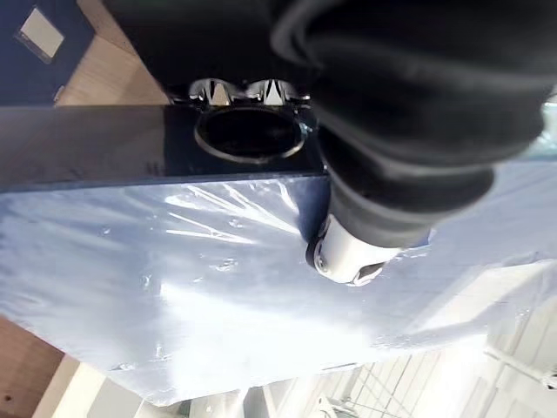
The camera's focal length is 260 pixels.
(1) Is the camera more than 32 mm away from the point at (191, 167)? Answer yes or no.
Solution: Yes.
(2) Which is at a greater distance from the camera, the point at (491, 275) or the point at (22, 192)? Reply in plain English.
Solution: It's the point at (491, 275).
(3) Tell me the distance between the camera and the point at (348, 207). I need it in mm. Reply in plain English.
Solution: Around 72 mm.
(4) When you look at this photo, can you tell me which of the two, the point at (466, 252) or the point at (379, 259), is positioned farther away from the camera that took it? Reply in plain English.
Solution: the point at (466, 252)
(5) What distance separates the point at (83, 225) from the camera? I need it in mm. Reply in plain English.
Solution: Estimated at 83 mm.
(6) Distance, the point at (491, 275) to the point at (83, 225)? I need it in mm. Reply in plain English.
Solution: The distance is about 220 mm.
